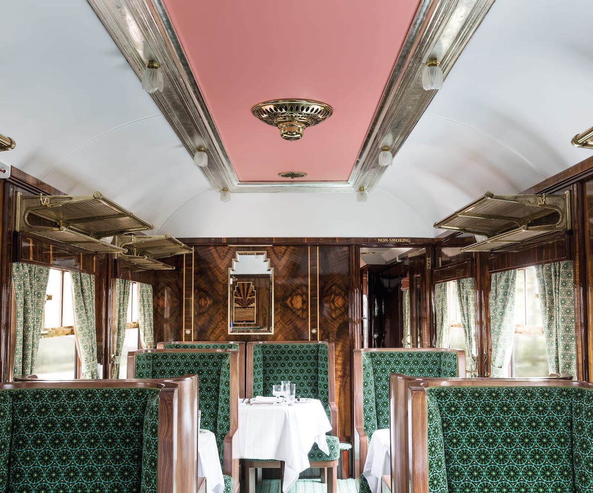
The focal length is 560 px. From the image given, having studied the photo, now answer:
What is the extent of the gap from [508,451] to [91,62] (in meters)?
3.01

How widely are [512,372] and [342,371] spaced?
8.36 ft

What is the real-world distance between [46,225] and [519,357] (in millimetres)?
4176

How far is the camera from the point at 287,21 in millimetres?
2812

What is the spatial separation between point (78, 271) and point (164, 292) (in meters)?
2.39

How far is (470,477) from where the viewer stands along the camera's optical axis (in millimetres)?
2572

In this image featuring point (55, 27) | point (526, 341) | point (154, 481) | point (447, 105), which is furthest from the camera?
point (526, 341)

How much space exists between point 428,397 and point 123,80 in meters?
2.61

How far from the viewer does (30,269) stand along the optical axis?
4203 mm

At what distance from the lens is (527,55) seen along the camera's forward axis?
10.2ft

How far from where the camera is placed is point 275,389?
17.6 feet

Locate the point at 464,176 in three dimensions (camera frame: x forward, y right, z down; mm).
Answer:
(5551, 1658, -692)

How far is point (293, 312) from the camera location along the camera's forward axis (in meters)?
7.43

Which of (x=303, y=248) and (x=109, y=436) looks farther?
(x=303, y=248)

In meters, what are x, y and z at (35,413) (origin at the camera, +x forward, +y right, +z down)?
(2.58, -1.19, 0.77)

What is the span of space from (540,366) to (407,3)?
11.2 feet

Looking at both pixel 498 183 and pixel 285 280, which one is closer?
pixel 498 183

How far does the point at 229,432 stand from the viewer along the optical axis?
4383 mm

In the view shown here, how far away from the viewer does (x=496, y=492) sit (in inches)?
101

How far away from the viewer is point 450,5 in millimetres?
2654

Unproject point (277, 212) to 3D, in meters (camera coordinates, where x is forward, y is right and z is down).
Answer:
(7.44, -0.25, -0.45)

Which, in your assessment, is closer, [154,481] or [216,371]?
[154,481]

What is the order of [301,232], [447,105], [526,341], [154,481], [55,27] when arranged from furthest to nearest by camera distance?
[301,232] → [526,341] → [447,105] → [55,27] → [154,481]
